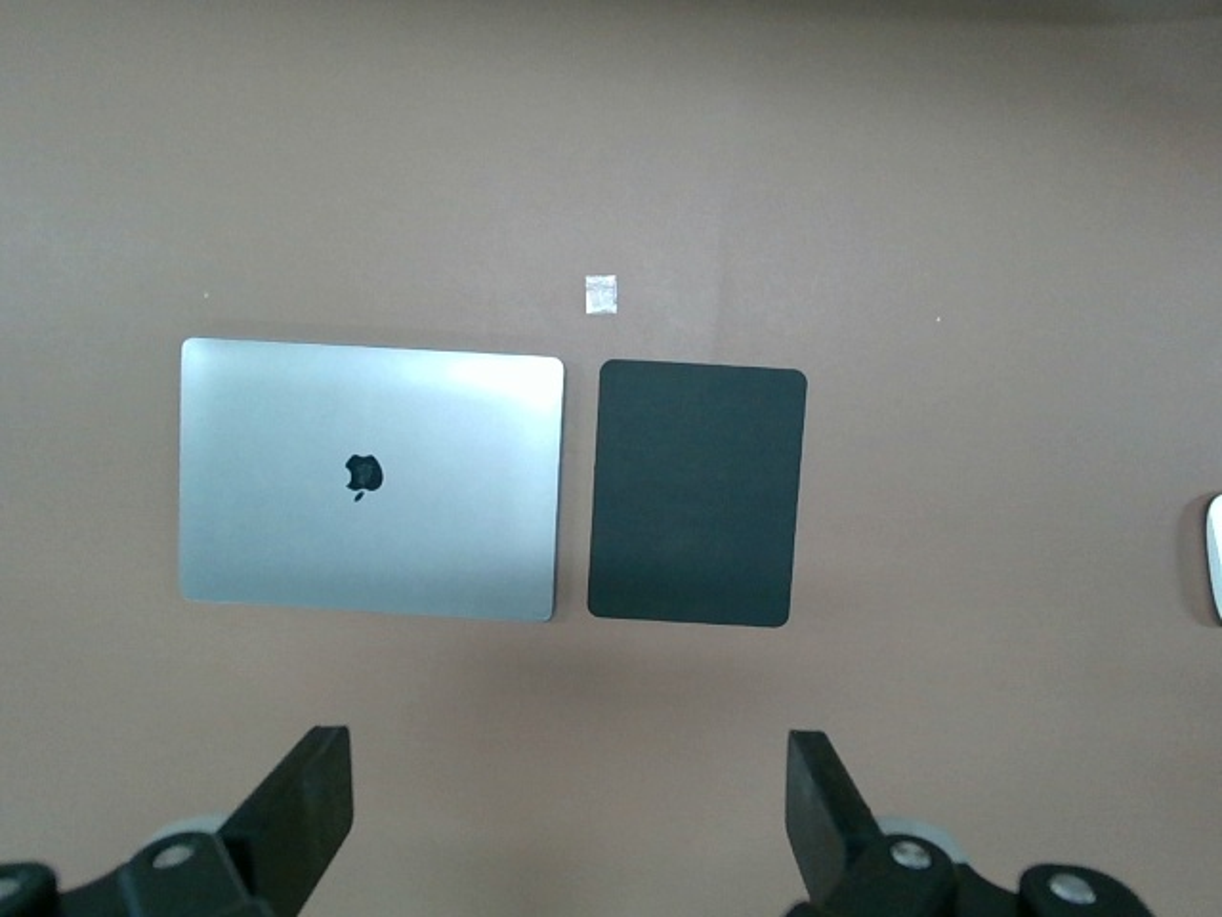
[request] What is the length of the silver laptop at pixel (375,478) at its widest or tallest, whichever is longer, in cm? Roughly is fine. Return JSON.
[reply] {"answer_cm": 31}
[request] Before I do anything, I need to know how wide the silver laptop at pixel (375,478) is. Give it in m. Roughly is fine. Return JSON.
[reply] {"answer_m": 0.21}
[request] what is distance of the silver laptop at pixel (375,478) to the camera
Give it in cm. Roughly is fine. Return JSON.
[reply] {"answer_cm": 59}
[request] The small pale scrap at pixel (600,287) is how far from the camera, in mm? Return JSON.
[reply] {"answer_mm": 579}
